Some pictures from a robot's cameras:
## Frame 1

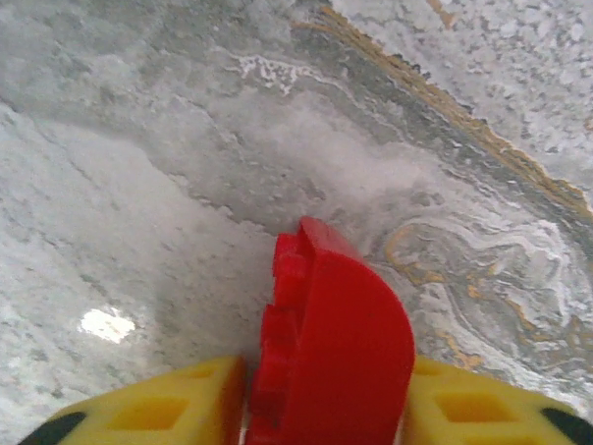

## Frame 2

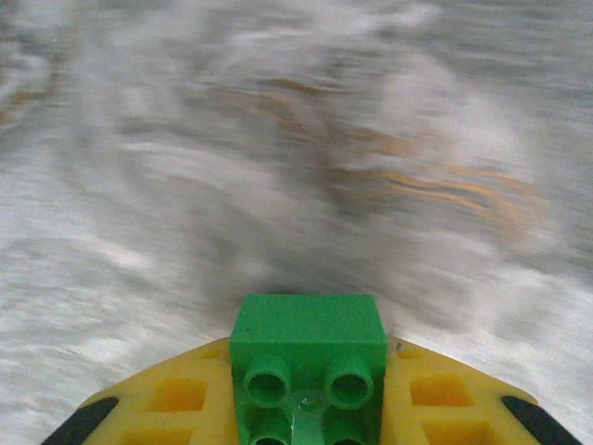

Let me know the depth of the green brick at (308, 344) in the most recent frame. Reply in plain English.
That's 0.071 meters.
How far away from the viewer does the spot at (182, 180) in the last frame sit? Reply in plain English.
The spot at (182, 180) in the last frame sits about 0.090 meters away.
